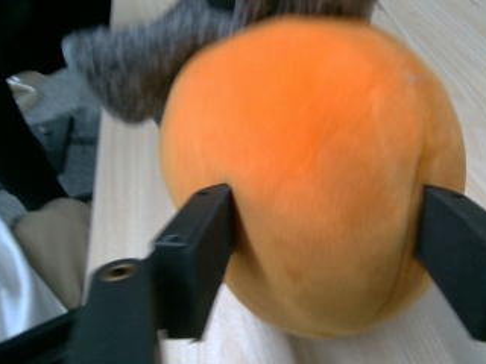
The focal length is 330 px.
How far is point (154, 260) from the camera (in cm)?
6.3
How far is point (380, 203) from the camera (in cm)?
8.3
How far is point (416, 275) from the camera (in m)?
0.096
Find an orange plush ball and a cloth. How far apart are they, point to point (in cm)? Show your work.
Orange plush ball: pixel (310, 117), depth ≈ 10.0 cm
Cloth: pixel (14, 301), depth ≈ 22.4 cm
Gap in the image plane ≈ 22.1 cm
Depth gap = 22.4 - 10.0 = 12.4 cm
Distance = sqrt(gap in the image plane^2 + depth gap^2) = sqrt(22.1^2 + 12.4^2) = 25.3 cm
